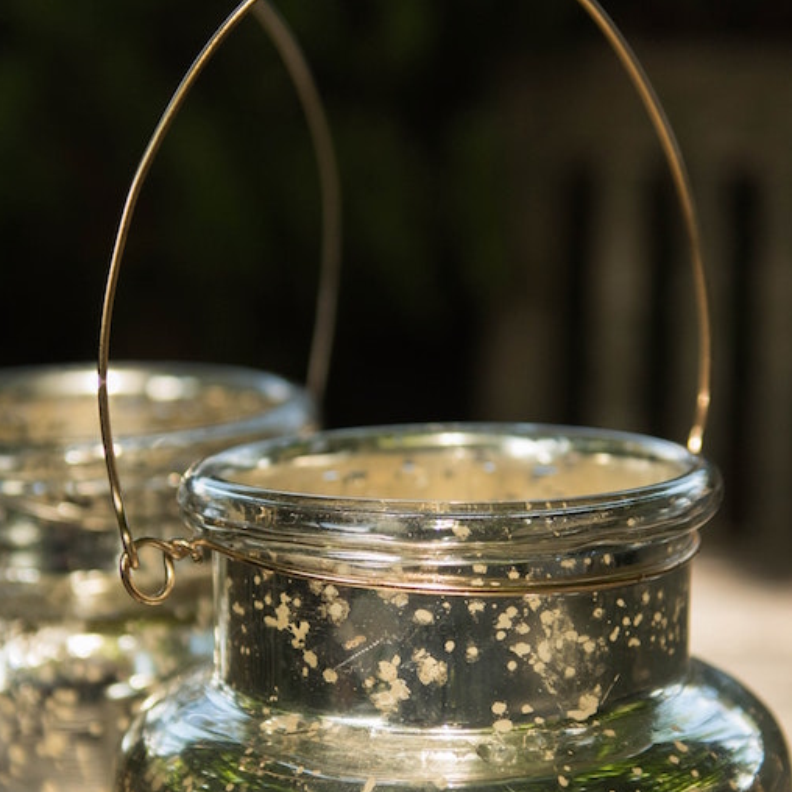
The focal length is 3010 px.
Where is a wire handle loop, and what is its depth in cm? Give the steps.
Position in the image: (254, 3)
Opposite edges: (99, 378), (622, 35)
Size in pixels = √((622 − 99)² + (378 − 35)²) = 625 px
True size ≈ 11.3 cm
Depth = focal length × true size ÷ size in pixels = 3010 × 11.3 ÷ 625 = 54.4 cm
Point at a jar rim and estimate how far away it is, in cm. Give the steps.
Position in the image: (446, 526)
Opposite edges: (180, 498), (717, 502)
Size in pixels = √((717 − 180)² + (502 − 498)²) = 537 px
True size ≈ 9.1 cm
Depth = focal length × true size ÷ size in pixels = 3010 × 9.1 ÷ 537 = 51.0 cm
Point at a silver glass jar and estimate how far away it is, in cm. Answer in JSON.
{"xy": [7, 649], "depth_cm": 58.4}
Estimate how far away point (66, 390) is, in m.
0.678
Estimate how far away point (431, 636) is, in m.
0.503
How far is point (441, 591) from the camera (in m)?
0.498
